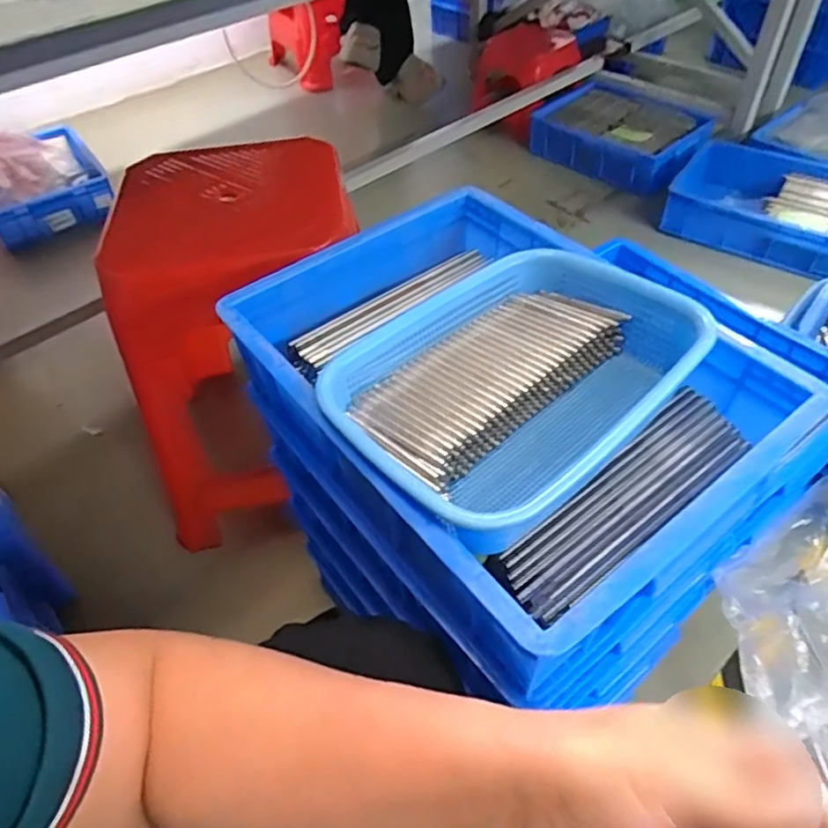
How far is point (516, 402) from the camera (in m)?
0.460
